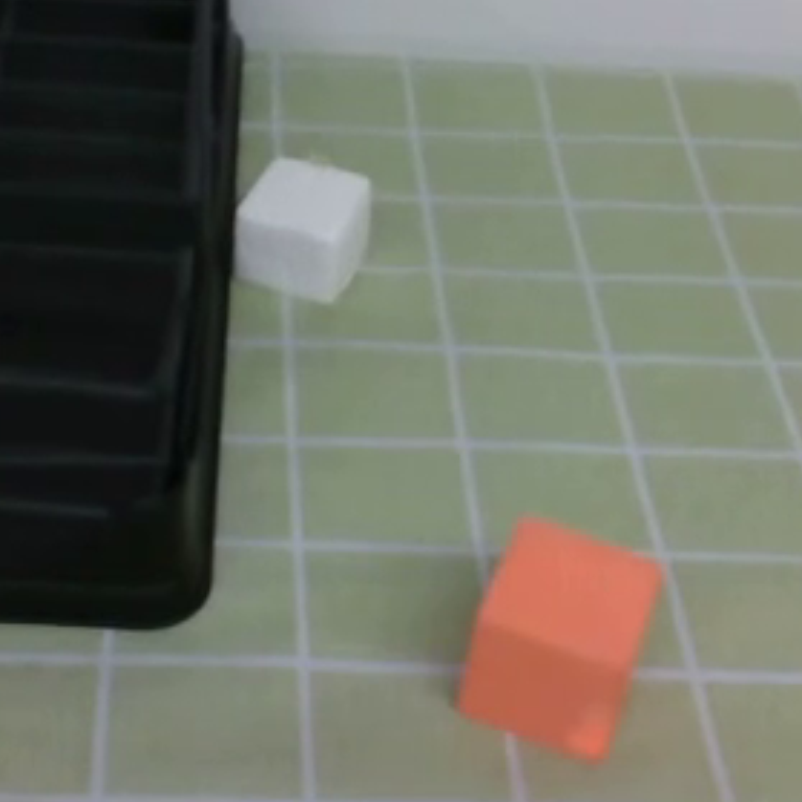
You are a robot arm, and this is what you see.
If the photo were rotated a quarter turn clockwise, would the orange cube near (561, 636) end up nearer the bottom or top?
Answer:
bottom
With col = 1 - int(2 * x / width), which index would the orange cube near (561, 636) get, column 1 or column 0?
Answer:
column 0
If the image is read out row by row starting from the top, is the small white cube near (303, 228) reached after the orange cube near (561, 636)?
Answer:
no
